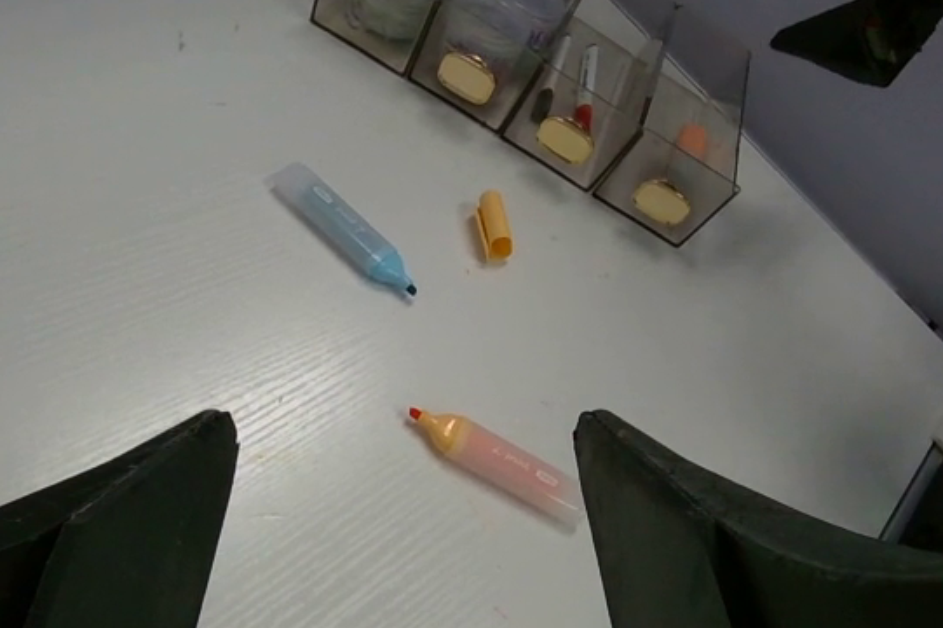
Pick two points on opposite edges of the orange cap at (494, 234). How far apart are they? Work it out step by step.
Real size ≈ 4.5 cm
Edge pixels: (484, 193), (501, 262)
Apparent size = √((501 − 484)² + (262 − 193)²) = 71 px
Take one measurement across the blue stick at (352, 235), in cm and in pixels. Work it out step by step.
Real size ≈ 10.5 cm
Edge pixels: (281, 170), (416, 294)
Apparent size = √((416 − 281)² + (294 − 170)²) = 183 px
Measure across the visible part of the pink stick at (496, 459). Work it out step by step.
Real size ≈ 2.3 cm
Edge pixels: (485, 481), (507, 441)
Apparent size = √((507 − 485)² + (481 − 441)²) = 46 px
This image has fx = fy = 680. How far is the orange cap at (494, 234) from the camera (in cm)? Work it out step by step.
Depth = focal length × real size / apparent size = 680 × 4.5 / 71 = 43.1 cm
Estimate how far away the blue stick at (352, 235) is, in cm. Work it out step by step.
Depth = focal length × real size / apparent size = 680 × 10.5 / 183 = 39.0 cm
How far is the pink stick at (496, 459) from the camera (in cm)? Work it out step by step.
Depth = focal length × real size / apparent size = 680 × 2.3 / 46 = 34.0 cm
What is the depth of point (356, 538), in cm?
30.6
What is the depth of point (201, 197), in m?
0.367
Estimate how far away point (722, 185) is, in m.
0.458
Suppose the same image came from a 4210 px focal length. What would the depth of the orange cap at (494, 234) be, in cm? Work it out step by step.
Depth = focal length × real size / apparent size = 4210 × 4.5 / 71 = 266.8 cm
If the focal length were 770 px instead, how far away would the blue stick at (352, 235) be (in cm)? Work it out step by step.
Depth = focal length × real size / apparent size = 770 × 10.5 / 183 = 44.2 cm
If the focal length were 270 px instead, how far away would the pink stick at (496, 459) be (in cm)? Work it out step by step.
Depth = focal length × real size / apparent size = 270 × 2.3 / 46 = 13.5 cm
